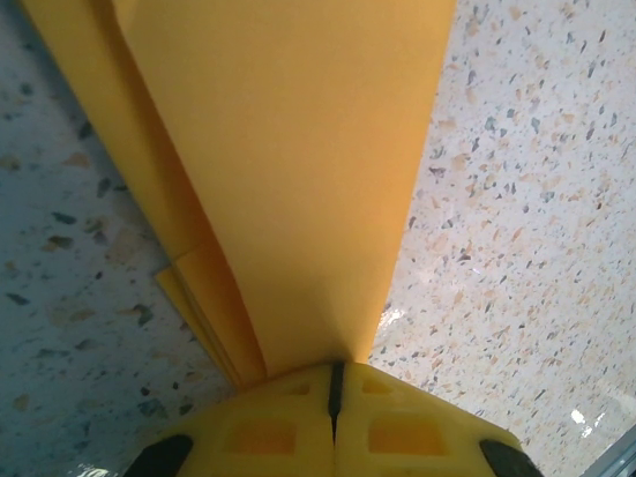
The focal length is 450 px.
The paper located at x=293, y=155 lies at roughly 6.4 cm from the camera.
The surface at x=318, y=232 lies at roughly 7.2 cm from the camera.
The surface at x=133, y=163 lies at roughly 5.5 cm from the camera.
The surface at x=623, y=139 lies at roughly 11.8 cm from the camera.
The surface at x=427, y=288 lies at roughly 9.9 cm from the camera.
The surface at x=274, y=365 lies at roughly 8.0 cm from the camera.
